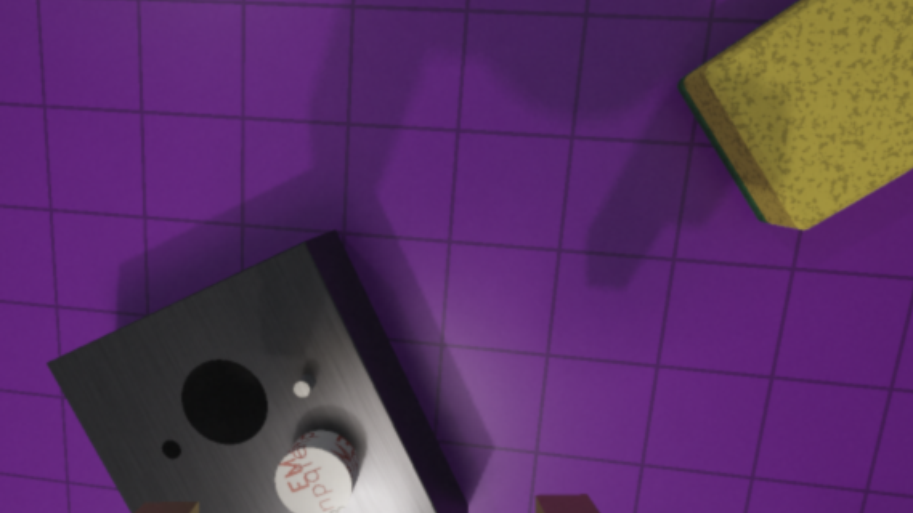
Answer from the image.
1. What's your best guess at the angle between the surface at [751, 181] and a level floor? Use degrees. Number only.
89
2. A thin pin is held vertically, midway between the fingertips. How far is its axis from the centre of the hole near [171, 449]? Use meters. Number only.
0.08
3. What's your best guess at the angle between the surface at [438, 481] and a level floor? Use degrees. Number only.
90
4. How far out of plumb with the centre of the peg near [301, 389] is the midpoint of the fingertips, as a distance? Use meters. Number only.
0.04
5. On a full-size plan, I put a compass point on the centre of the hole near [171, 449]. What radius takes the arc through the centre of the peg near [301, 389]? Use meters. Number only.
0.06
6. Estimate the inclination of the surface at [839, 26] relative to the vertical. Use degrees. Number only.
90
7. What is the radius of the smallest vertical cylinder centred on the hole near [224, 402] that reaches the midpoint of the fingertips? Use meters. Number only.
0.06
